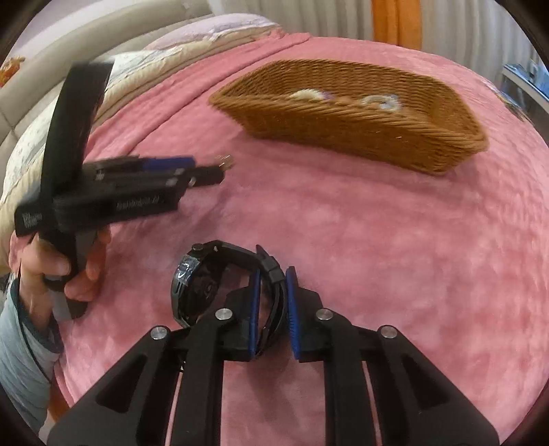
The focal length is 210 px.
### Distance of the spot at pixel <110, 221> from the lens? I need it in inches. Tell me briefly.
The spot at pixel <110, 221> sits about 3.8 inches away.

### How far does the camera sit from the spot at pixel <242, 399>? I need it in inches. Tell me briefly.
I'd say 3.6 inches.

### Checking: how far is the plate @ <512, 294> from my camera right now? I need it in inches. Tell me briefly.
I can't spot any plate.

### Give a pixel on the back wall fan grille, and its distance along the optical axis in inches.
I can't find the back wall fan grille in this picture.

### Find the black watch. Give the pixel, then the depth in inches.
<196, 285>, 4.4 inches

